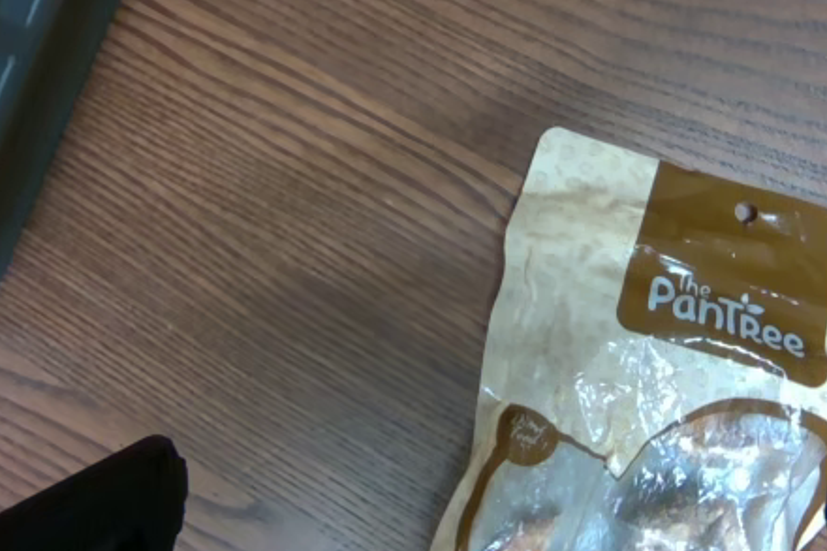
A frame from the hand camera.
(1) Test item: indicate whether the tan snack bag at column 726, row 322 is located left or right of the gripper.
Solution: Right.
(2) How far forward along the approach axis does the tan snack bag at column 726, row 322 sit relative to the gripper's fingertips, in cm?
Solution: 9.8 cm.
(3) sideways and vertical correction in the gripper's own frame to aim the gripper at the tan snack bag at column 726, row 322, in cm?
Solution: Right: 7.5 cm, down: 3.4 cm.
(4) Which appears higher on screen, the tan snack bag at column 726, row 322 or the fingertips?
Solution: The tan snack bag at column 726, row 322.
